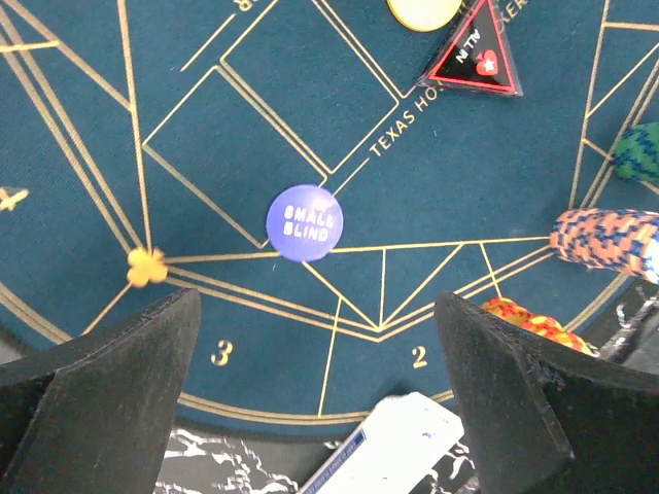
gripper stays still: does the yellow disc at (422, 15) need to go right to line up with it? True or false?

False

Going sideways, which direction moves the gripper away from the triangle marker at (475, 62): right or left?

left

